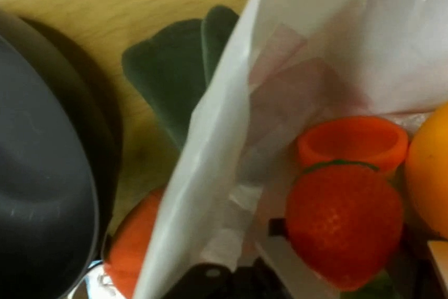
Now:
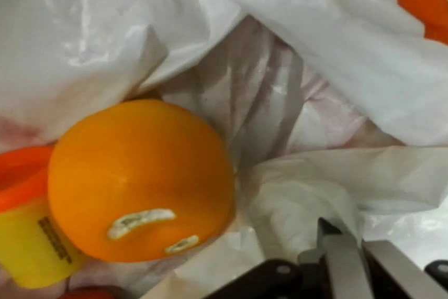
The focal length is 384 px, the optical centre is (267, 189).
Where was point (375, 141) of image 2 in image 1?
out of view
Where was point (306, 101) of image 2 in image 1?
out of view
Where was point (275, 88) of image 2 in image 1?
out of view
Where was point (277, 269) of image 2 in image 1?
on the gripper
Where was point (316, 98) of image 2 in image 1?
out of view
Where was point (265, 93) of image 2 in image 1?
out of view
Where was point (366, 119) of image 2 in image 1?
out of view
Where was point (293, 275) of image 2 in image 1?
on the gripper
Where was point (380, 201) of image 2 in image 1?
out of view
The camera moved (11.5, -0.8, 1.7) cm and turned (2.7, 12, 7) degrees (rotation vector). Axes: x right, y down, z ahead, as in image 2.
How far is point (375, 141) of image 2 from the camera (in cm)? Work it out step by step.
Match in image 1: out of view, so can't triangulate
Depth ≈ 19.1 cm
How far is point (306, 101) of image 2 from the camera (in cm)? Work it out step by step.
Match in image 1: out of view, so can't triangulate
Depth ≈ 18.9 cm
